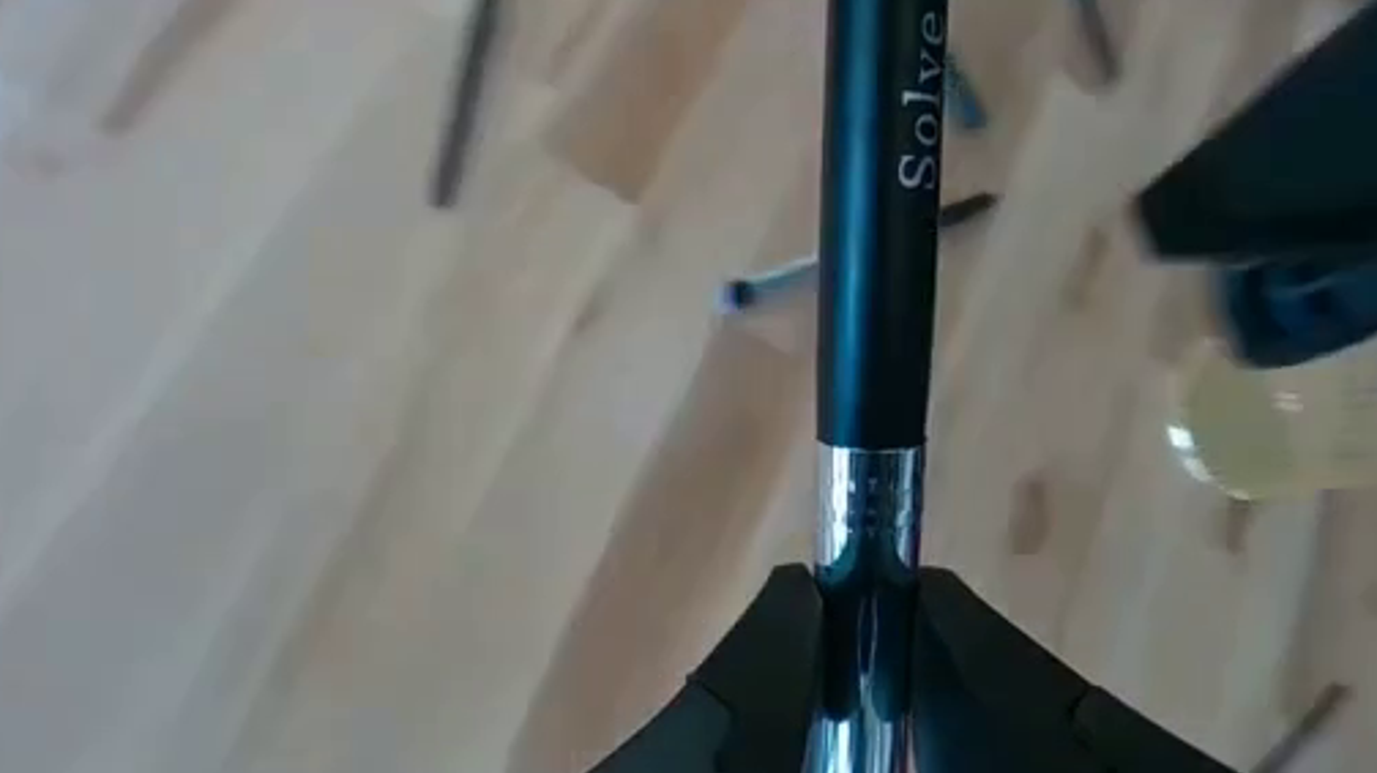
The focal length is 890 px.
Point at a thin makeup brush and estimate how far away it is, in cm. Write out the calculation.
Pixel: (859, 583)
Endpoints: (821, 454), (922, 456)
Size in pixels = √((922 - 821)² + (456 - 454)²) = 101 px
Real size ≈ 1.1 cm
Distance from the camera = focal length × real size / size in pixels = 890 × 1.1 / 101 = 9.7 cm
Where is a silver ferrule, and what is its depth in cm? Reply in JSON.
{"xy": [872, 479], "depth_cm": 9.4}
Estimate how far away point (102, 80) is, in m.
0.252
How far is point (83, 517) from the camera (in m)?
0.236
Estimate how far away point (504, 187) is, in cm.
29.5
